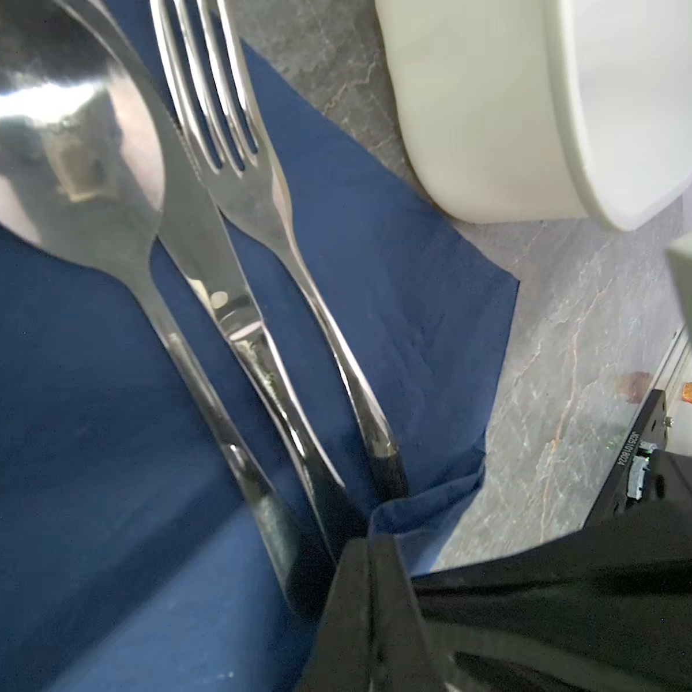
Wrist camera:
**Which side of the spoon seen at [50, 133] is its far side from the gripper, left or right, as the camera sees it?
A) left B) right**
A

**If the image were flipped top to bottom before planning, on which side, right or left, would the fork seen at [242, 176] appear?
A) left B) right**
A

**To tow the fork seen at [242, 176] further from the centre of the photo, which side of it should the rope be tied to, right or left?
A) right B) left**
B

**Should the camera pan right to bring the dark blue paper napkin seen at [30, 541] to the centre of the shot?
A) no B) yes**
A

